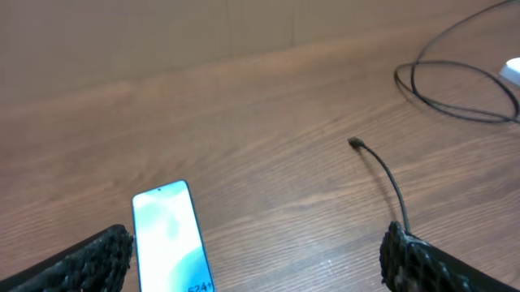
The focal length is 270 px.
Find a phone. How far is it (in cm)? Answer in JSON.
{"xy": [172, 259], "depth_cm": 29.6}
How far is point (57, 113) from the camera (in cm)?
47.9
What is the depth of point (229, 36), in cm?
55.0
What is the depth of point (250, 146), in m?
0.414
